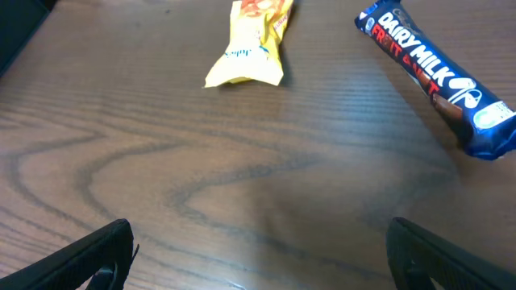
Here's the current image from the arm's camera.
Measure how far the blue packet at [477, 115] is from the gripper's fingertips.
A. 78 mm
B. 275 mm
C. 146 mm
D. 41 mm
C. 146 mm
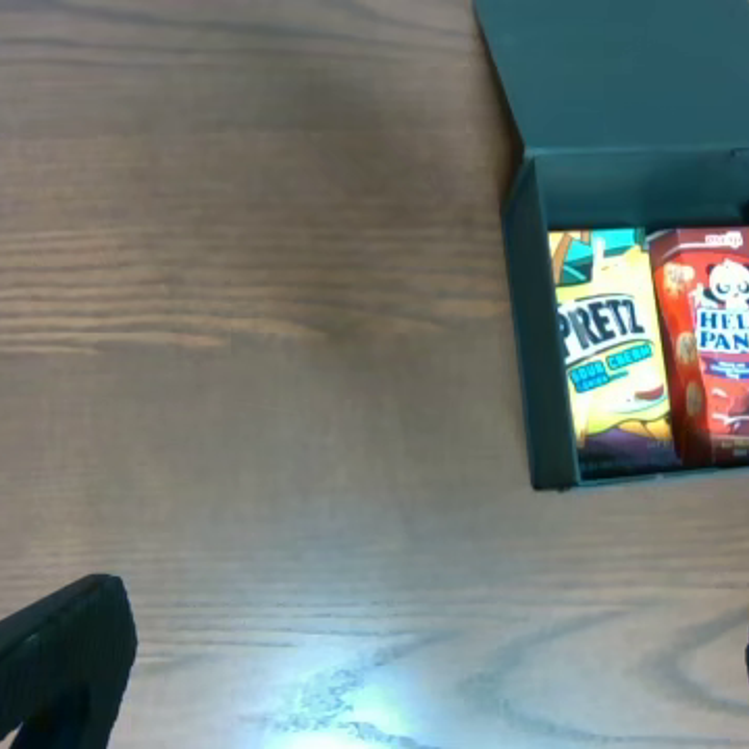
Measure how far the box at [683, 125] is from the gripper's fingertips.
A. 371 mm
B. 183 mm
A. 371 mm
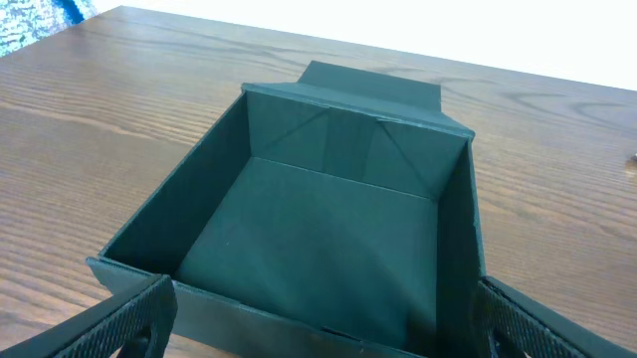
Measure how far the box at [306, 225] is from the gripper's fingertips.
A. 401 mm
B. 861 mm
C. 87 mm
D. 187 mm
D. 187 mm
